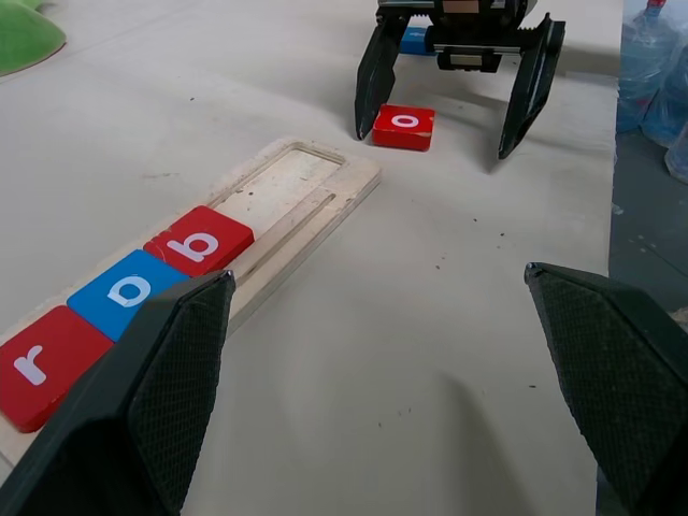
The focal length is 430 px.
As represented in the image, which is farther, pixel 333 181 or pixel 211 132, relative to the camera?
pixel 211 132

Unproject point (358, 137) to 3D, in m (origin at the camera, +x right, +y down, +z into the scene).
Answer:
(0.008, -0.066, 0.230)

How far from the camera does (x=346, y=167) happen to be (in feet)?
0.673

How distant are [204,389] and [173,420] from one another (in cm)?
1.4

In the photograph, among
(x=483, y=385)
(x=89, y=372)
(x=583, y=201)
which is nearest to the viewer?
(x=89, y=372)

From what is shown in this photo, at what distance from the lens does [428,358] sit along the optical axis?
13.4 centimetres

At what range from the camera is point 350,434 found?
0.383 ft

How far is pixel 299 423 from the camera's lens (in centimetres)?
11.9

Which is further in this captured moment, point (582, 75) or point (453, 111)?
point (582, 75)

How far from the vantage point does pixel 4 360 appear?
0.124 metres

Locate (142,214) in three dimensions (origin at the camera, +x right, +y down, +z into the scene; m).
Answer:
(-0.090, -0.020, 0.187)

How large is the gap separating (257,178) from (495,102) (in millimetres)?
159

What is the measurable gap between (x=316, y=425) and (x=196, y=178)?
138 mm

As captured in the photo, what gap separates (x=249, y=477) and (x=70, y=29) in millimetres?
411

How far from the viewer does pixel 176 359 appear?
7.1 cm

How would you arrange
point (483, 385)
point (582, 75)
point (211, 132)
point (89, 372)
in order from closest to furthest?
point (89, 372)
point (483, 385)
point (211, 132)
point (582, 75)

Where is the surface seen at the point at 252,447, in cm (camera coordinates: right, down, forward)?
(-2.5, 5.2, 11.4)

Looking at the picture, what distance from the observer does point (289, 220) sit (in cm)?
17.7

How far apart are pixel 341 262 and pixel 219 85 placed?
0.182 m

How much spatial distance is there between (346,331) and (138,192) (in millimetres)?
126

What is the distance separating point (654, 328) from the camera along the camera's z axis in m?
0.068

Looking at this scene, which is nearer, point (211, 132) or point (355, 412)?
point (355, 412)

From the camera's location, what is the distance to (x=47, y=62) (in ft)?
0.997
